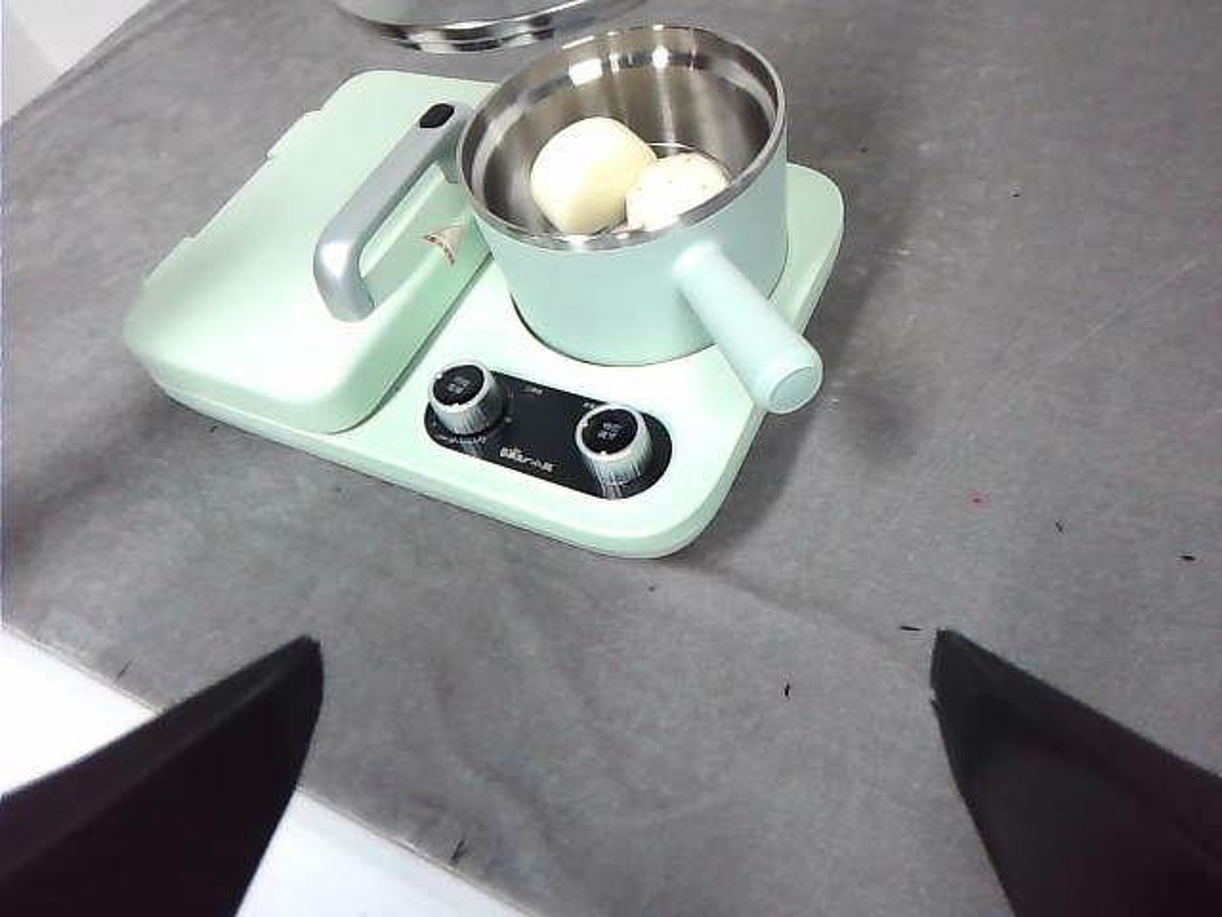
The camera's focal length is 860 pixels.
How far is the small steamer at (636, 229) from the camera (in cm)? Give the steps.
Real size: about 14.1 cm
Endpoints: (491, 249), (784, 209)
Apparent size = sqrt((784 - 491)^2 + (249 - 209)^2) = 296 px
Distance = focal length * real size / apparent size = 860 * 14.1 / 296 = 41.0 cm
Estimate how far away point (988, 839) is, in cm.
10.7
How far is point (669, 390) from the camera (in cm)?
42.3
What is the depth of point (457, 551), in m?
0.460
